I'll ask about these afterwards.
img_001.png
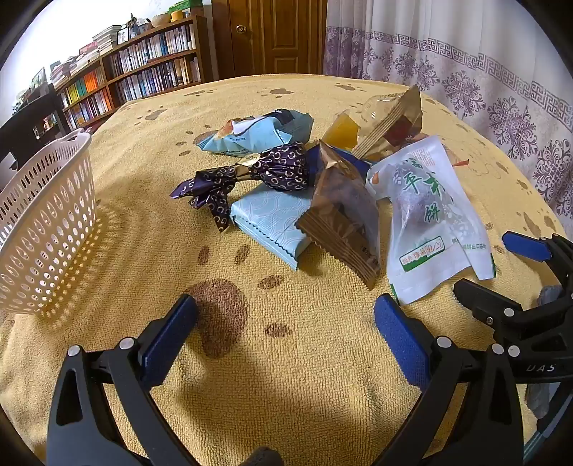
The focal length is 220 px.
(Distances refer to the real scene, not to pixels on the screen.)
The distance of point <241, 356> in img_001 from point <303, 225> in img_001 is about 7.0 cm.
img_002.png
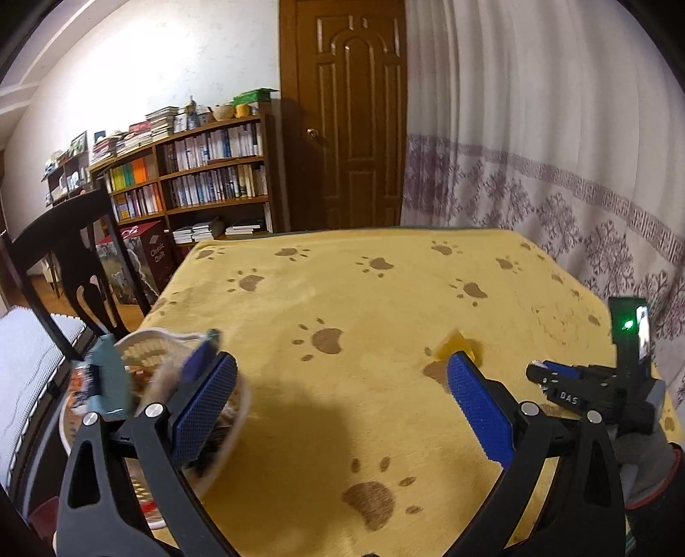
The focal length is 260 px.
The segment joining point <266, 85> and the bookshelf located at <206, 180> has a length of 75.7 cm.
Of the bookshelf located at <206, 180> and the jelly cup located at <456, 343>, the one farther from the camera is the bookshelf.
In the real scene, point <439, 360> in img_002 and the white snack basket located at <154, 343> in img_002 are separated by 31.2 cm, point to point.
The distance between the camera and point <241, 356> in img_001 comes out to 9.6 cm.
